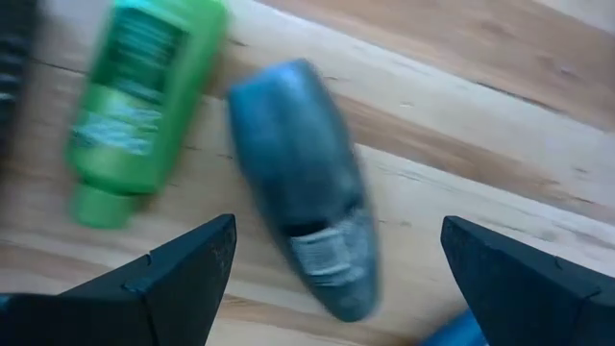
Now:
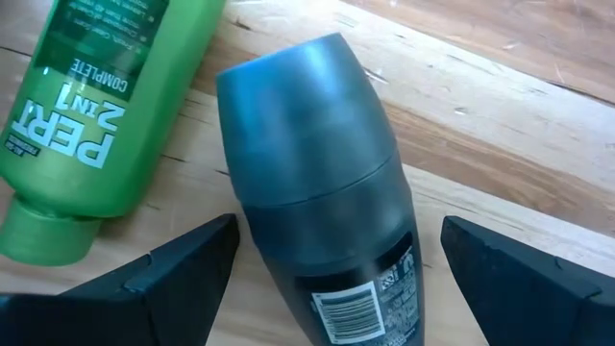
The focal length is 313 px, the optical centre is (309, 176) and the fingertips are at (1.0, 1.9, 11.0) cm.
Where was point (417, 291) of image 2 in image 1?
[369, 234]
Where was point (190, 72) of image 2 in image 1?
[201, 83]
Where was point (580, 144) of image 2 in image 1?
[492, 126]
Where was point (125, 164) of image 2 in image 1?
[159, 153]
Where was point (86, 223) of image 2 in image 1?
[129, 197]
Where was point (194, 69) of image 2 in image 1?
[203, 80]
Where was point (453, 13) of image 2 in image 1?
[397, 30]
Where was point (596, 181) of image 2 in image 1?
[504, 152]
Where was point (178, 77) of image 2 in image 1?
[193, 87]
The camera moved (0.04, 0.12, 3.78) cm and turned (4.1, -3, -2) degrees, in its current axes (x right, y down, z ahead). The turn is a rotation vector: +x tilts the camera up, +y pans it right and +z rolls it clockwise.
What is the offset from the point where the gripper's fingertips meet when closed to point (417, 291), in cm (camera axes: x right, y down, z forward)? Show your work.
Match in image 1: (369, 234)
Lens distortion: small
With the camera's turn undone = (369, 234) rotated by (-4.1, 3, 2) degrees = (385, 261)
Parallax in x = 385 - 417 = -32 px
Pixels from centre = 385 - 309 = 76 px
Depth = (focal length · move right - pixels from centre · move ahead) / parallax = (313 · 0.04 - 76 · 3.78) / (-32) = (12.52 - 287.28) / (-32) = -274.76 / (-32) = 8.6 cm
Right of the camera = (x - centre x) · depth / focal length = (417 - 309) · 8.6 / 313 = 3.0 cm
Down from the camera = (y - centre y) · depth / focal length = (291 - 176) · 8.6 / 313 = 3.2 cm
Offset = (right, down, depth) - fingertips = (3.0, 3.2, 8.6) - (1.0, 1.9, 11.0) = (2.0, 1.3, -2.4) cm
Would the fingertips close on that exact spot? maybe
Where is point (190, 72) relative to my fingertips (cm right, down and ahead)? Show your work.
Match in image 1: (201, 83)
Lens distortion: small
With the camera's turn undone = (201, 83) rotated by (-4.1, 3, 2) degrees = (224, 105)
Parallax in x = 224 - 190 = 34 px
Pixels from centre = 224 - 309 = -85 px
Depth = (focal length · move right - pixels from centre · move ahead) / parallax = (313 · 0.04 - (-85) · 3.78) / 34 = (12.52 - (-321.3)) / 34 = 333.82 / 34 = 9.8 cm
Right of the camera = (x - centre x) · depth / focal length = (190 - 309) · 9.8 / 313 = -3.7 cm
Down from the camera = (y - centre y) · depth / focal length = (72 - 176) · 9.8 / 313 = -3.3 cm
Offset = (right, down, depth) - fingertips = (-3.7, -3.3, 9.8) - (1.0, 1.9, 11.0) = (-4.7, -5.2, -1.2) cm
Would the fingertips close on that exact spot? no
